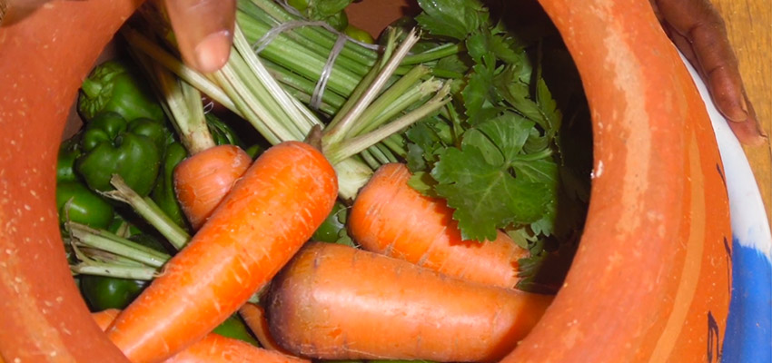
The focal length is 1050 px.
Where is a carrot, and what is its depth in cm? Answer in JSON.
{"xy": [426, 232], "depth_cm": 53.3}
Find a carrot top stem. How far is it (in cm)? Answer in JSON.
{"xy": [387, 129], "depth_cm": 53.0}
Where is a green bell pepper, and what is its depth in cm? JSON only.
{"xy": [121, 152], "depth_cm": 52.3}
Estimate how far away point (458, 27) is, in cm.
52.1
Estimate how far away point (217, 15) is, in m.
0.35
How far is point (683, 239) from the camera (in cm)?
39.2
